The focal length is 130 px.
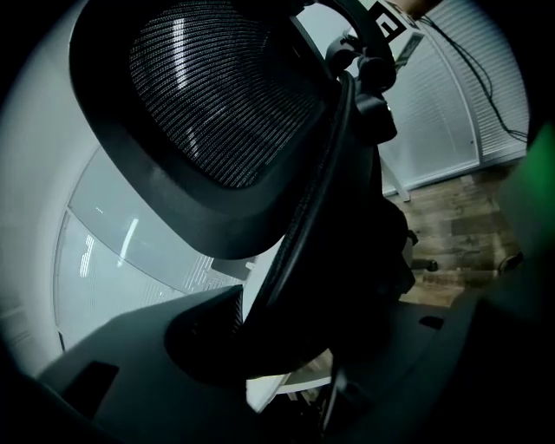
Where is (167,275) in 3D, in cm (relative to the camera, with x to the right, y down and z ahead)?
(-70.0, 34.2, 65.5)

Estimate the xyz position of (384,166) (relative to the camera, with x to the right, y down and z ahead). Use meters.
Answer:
(0.689, -0.355, 0.671)

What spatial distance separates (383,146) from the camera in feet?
2.01

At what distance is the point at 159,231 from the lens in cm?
66.5

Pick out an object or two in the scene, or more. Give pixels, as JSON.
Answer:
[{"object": "mesh headrest", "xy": [217, 94]}]

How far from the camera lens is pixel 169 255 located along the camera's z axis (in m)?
0.68

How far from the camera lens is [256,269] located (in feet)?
2.70

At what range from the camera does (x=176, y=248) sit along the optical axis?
698 mm

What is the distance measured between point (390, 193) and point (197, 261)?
61.13 inches

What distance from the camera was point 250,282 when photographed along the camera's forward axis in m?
0.80

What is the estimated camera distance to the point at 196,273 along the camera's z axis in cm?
72.7

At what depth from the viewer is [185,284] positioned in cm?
69.1
